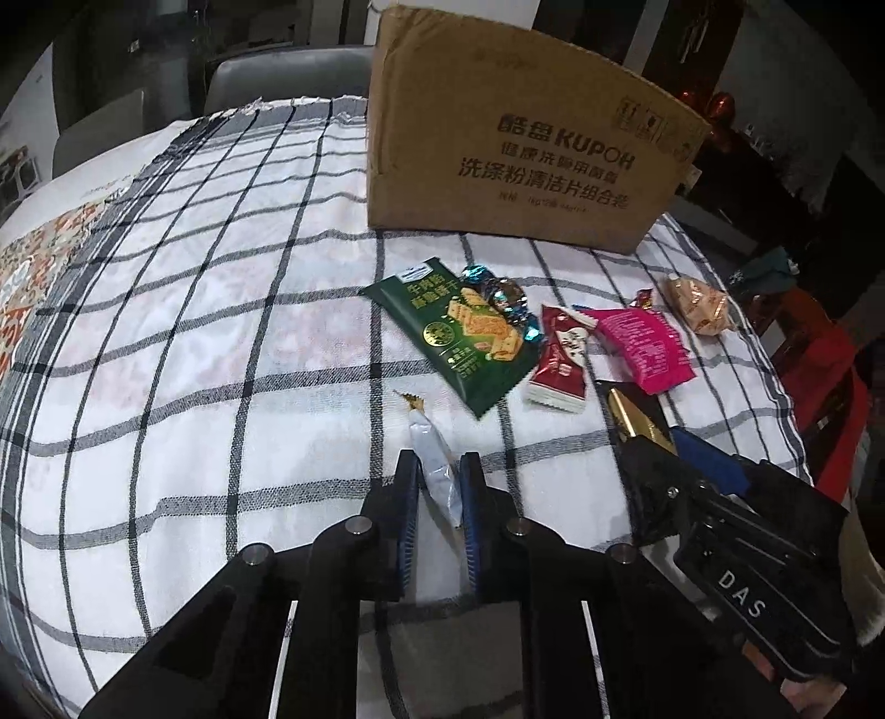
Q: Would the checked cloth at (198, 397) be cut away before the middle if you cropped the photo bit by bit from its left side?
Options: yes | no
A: yes
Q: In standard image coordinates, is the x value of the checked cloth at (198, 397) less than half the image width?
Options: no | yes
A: yes
